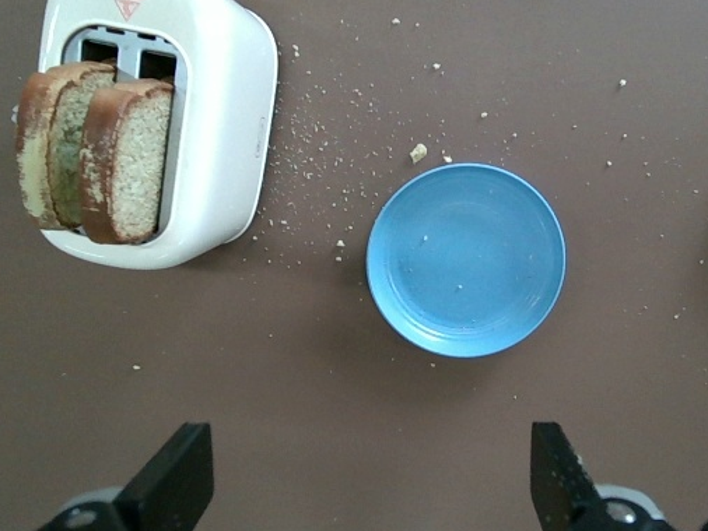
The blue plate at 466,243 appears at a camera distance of 55.3 cm.
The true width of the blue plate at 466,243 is 19.6 cm.
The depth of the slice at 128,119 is 32.4 cm.
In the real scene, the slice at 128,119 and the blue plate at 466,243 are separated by 33.3 cm, point to point.
